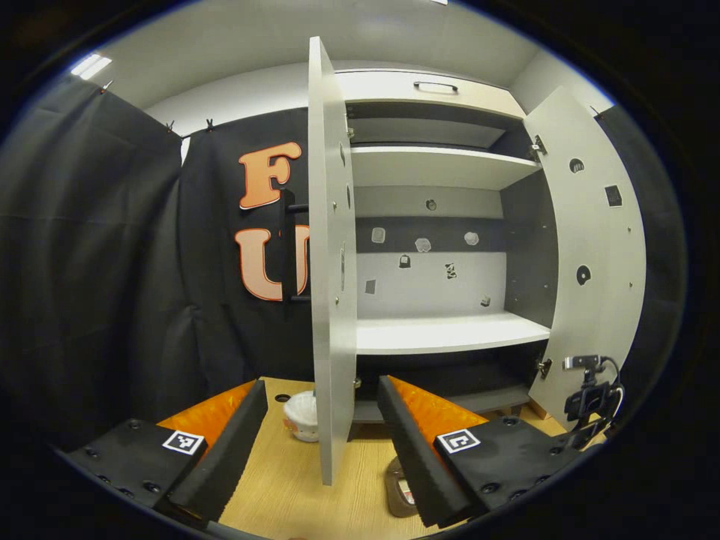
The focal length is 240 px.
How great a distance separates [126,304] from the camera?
1.677 feet

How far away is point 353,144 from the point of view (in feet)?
2.341

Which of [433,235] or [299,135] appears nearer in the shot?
[433,235]

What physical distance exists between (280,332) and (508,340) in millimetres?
795

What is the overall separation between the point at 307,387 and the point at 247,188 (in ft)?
3.104

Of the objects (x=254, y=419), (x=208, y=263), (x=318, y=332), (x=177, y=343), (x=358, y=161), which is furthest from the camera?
(x=208, y=263)

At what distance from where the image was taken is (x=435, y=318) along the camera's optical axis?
2.229 feet

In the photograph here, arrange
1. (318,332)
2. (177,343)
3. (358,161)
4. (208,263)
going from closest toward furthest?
(318,332) → (358,161) → (177,343) → (208,263)

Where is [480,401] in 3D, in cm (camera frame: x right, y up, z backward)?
(32.5, -37.0, -47.1)

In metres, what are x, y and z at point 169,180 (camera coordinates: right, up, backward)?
(-0.811, 0.463, -0.734)

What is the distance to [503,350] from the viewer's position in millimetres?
668

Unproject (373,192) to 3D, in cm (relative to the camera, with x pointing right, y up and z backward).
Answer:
(4.7, 27.1, -70.6)

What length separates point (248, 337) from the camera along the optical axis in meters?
0.886

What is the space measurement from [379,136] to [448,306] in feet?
2.135

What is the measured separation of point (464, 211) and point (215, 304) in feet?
3.364

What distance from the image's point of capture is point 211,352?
800 mm

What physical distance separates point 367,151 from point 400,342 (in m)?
0.473

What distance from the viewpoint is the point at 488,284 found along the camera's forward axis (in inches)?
28.06

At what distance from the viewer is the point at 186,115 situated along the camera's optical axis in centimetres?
89.2

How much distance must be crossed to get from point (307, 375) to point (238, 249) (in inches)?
26.07

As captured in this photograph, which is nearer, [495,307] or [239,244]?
[495,307]

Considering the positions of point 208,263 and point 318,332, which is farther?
point 208,263

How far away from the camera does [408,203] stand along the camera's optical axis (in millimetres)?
707
